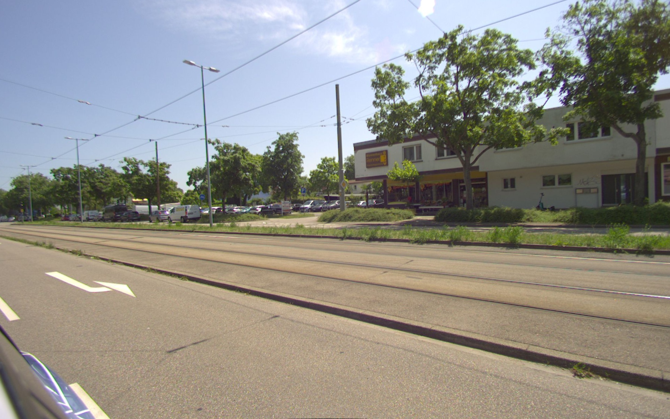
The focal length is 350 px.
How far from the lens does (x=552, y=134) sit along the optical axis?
21.5 metres

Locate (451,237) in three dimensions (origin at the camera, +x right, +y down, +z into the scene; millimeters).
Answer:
(3746, 868, 10756)

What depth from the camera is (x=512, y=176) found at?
27090mm

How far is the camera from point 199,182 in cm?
4043

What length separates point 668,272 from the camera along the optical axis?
242 inches

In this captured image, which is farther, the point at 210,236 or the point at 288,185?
the point at 288,185

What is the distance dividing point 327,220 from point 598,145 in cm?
1861

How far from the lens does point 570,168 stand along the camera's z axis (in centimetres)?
2463

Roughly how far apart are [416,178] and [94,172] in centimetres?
6193

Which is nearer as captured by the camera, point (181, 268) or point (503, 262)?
point (503, 262)

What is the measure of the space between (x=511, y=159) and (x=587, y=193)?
538 centimetres

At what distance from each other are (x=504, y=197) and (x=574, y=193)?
457 centimetres

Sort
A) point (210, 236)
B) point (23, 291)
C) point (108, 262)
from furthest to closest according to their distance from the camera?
point (210, 236) → point (108, 262) → point (23, 291)

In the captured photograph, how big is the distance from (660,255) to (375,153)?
2600 centimetres

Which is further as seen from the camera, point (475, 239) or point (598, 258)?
point (475, 239)

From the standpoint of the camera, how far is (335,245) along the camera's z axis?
1234 cm

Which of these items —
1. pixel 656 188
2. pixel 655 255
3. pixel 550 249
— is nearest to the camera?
pixel 655 255

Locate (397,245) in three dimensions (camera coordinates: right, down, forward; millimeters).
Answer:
(2191, 1186, 11332)

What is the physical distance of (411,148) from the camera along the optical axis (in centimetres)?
3088

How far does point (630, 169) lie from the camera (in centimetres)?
2279

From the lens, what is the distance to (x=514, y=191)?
2702 centimetres

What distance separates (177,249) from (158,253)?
1.04 meters

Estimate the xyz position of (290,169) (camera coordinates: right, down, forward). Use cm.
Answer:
(-458, -441, 4026)
